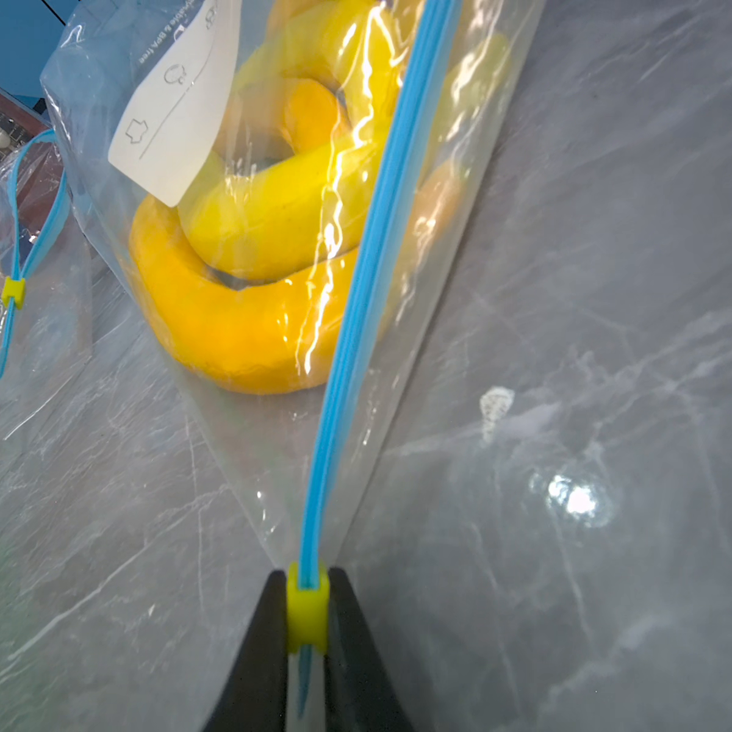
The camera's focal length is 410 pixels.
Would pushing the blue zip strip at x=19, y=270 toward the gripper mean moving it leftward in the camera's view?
no
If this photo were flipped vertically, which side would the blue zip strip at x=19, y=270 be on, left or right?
left
